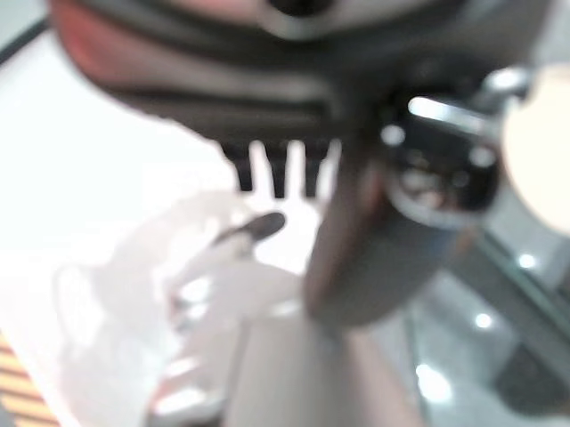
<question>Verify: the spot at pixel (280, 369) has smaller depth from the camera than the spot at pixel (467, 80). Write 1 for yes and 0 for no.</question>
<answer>0</answer>
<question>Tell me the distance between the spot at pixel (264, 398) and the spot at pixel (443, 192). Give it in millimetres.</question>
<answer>86 mm</answer>
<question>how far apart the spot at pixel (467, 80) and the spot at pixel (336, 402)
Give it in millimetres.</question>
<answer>96 mm</answer>
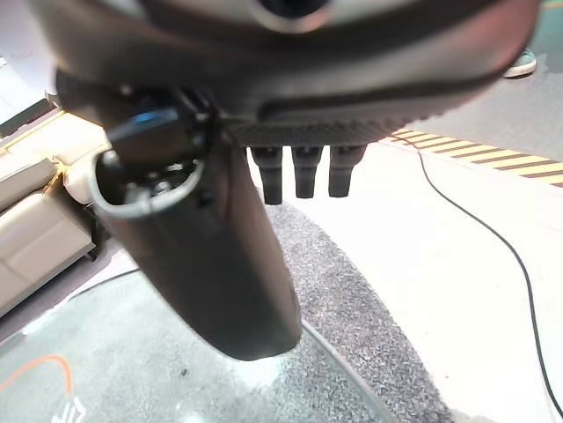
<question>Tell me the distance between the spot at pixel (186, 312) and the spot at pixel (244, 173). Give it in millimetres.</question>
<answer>39 mm</answer>
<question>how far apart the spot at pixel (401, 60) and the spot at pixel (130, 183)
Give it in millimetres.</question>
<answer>60 mm</answer>
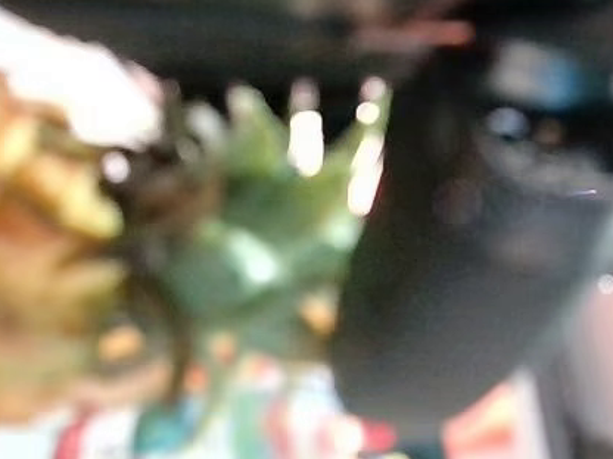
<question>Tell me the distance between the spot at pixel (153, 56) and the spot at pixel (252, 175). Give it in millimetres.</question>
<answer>43 mm</answer>
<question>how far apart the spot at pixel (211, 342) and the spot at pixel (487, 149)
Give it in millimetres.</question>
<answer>75 mm</answer>
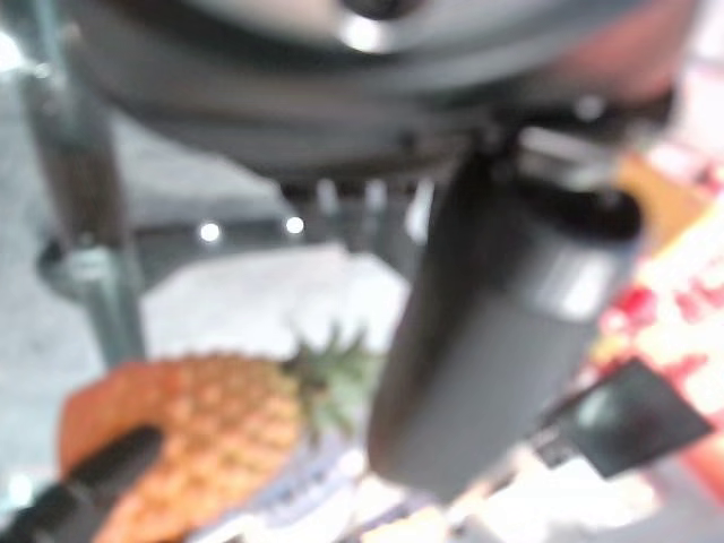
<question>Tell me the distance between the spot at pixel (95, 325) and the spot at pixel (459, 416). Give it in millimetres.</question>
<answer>283 mm</answer>
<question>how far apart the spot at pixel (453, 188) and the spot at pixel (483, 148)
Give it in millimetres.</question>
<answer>8 mm</answer>
